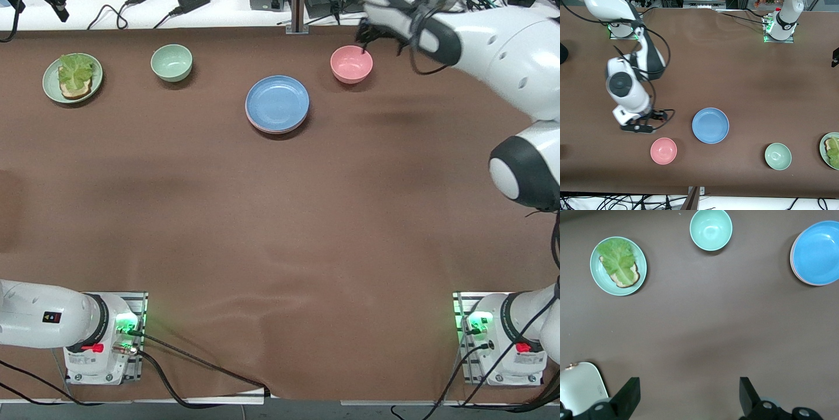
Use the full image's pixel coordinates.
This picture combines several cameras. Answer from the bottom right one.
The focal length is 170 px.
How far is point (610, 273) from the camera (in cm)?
58.9
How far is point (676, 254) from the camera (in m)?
0.595
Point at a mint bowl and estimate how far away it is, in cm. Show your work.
Location: (710, 229)
Opposite edges: (689, 230), (732, 230)
Size in the image = 732 - 689 = 43 px
True size: about 13.5 cm
Distance from the camera = focal length * true size / size in the image = 170 * 13.5 / 43 = 53.4 cm
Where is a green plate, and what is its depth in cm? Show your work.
Location: (640, 275)
Opposite edges: (618, 236), (618, 295)
Size in the image = 295 - 236 = 59 px
True size: about 19.9 cm
Distance from the camera = focal length * true size / size in the image = 170 * 19.9 / 59 = 57.3 cm
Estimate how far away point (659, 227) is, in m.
0.582
